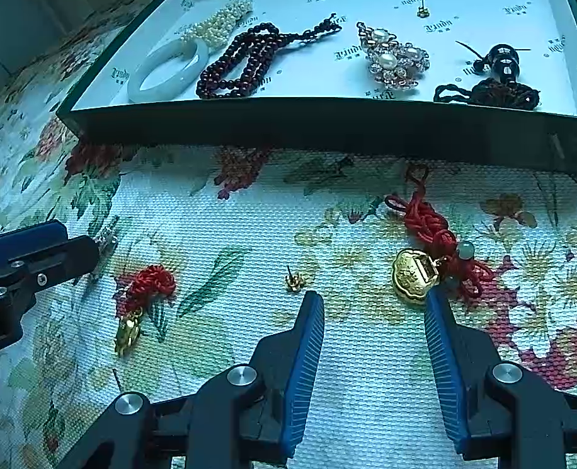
The depth of pixel (516, 253) is 12.7 cm.
The depth of pixel (323, 175) is 17.5 cm.
The depth of pixel (404, 274) is 13.3 cm.
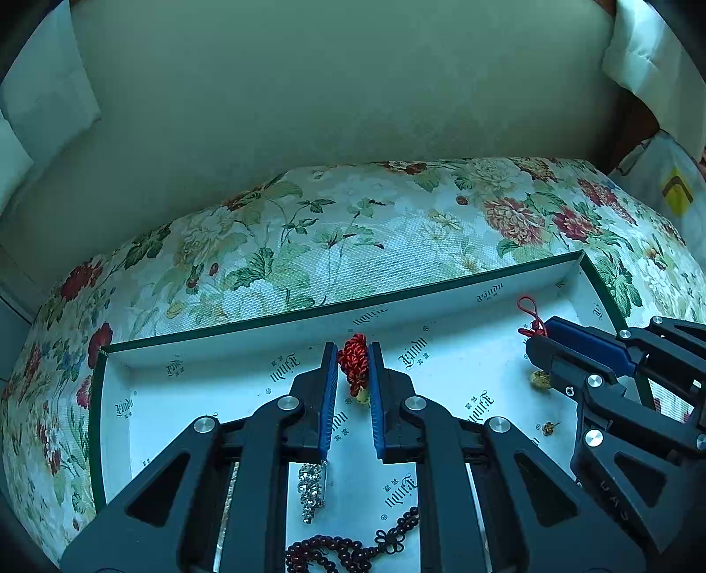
The depth of pixel (203, 308) is 17.8 cm.
The depth of pixel (373, 296) is 12.9 cm.
The depth of pixel (163, 223) is 29.6 cm.
